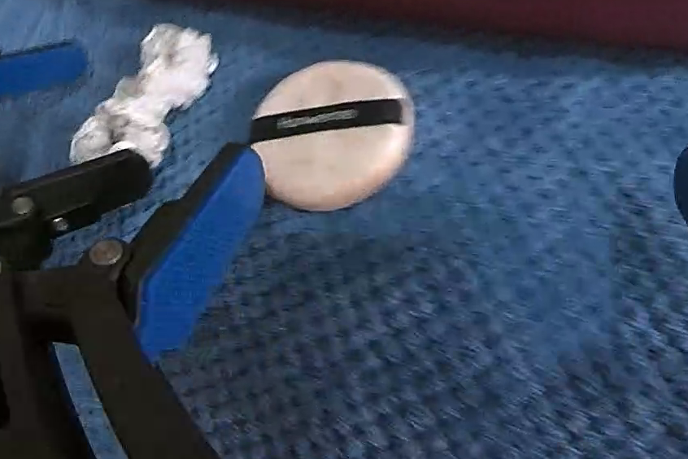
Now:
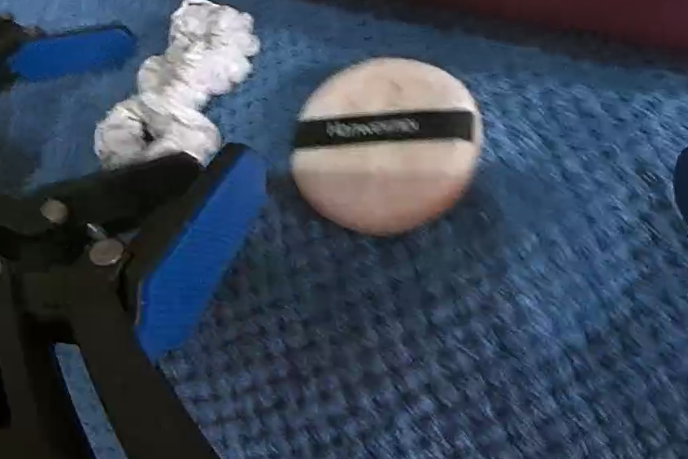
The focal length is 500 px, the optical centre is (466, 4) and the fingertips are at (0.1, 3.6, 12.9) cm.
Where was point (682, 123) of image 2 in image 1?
[596, 101]
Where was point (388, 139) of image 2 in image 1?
[331, 127]
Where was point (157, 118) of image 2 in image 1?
[116, 123]
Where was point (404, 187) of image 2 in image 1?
[345, 168]
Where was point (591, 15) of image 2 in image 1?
[506, 11]
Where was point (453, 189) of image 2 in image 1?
[387, 166]
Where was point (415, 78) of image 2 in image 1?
[353, 75]
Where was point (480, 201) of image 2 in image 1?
[412, 176]
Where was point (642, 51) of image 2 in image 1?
[558, 42]
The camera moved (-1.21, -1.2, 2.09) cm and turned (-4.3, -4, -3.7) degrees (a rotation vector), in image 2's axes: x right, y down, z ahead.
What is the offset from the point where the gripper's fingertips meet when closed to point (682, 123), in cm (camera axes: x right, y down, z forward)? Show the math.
In image 1: (596, 101)
Lens distortion: too large to triangulate
Depth by eye ≈ 13.2 cm
Right of the camera ≈ 6.3 cm
Down from the camera ≈ 3.4 cm
Offset = (right, down, depth) - fingertips = (6.3, 3.4, 13.2) - (0.1, 3.6, 12.9) = (6.2, -0.2, 0.3) cm
If I closed now, would that point be between the fingertips? no
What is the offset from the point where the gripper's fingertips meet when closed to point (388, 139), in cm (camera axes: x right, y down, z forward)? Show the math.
In image 1: (331, 127)
Lens distortion: small
Without the rotation = (331, 127) rotated by (4.3, 4, 3.7) degrees = (363, 79)
Disparity in y = 79 - 139 = -60 px
Pixels from centre = 79 - 4 = 75 px
Depth = (focal length * move down - pixels from centre * move ahead) / disparity = (500 * (-1.2) - 75 * 2.09) / (-60) = (-600 - 156.75) / (-60) = -756.75 / (-60) = 12.6 cm
Right of the camera = (x - centre x) * depth / focal length = (388 - 466) * 12.6 / 500 = -2.0 cm
Down from the camera = (y - centre y) * depth / focal length = (139 - 4) * 12.6 / 500 = 3.4 cm
Offset = (right, down, depth) - fingertips = (-2.0, 3.4, 12.6) - (0.1, 3.6, 12.9) = (-2.1, -0.2, -0.3) cm
If I closed now, would that point be between the fingertips? maybe
